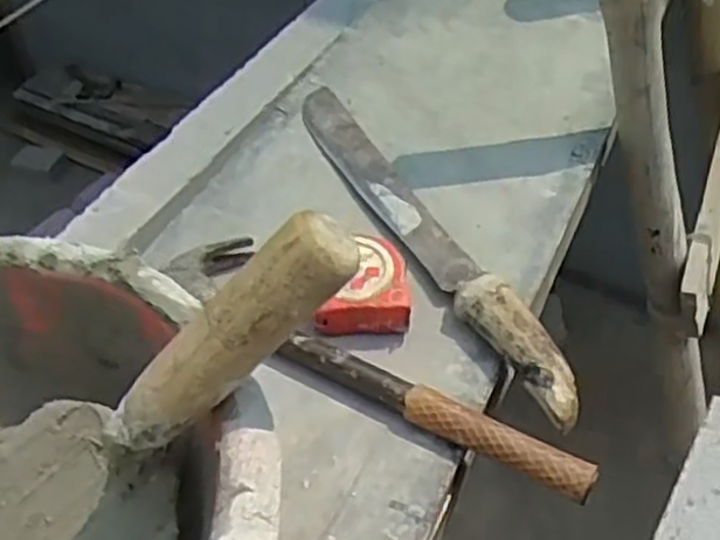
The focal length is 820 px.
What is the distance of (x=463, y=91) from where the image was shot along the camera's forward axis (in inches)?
32.75

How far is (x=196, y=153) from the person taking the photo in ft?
3.150

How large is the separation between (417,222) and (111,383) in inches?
12.33

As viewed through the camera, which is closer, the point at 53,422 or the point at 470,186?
the point at 53,422

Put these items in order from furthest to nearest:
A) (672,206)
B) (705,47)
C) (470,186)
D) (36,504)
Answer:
(705,47) > (672,206) > (470,186) > (36,504)

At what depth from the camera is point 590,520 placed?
240.8 cm

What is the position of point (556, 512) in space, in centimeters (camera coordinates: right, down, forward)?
(58.4, 71.9, 243.1)

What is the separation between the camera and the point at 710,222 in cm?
87.2

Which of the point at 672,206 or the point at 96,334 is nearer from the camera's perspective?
the point at 96,334

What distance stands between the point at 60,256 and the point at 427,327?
29.7cm

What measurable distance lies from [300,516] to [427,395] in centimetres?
11.3

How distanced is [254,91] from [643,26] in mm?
516

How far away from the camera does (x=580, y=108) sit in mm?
804

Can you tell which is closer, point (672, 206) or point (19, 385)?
point (19, 385)

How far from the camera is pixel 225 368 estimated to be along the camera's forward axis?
0.320m

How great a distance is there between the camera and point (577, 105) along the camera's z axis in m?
0.806

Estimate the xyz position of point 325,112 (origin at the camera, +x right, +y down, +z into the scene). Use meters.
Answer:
(-0.034, -0.154, 0.800)

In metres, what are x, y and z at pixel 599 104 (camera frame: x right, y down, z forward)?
(0.236, -0.164, 0.808)

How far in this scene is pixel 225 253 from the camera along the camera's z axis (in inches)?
25.88

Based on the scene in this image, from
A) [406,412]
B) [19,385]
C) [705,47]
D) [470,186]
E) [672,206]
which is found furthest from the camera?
[705,47]

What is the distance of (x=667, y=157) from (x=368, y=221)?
296 mm

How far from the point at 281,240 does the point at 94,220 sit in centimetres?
63.5

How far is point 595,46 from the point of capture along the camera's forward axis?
2.870 feet
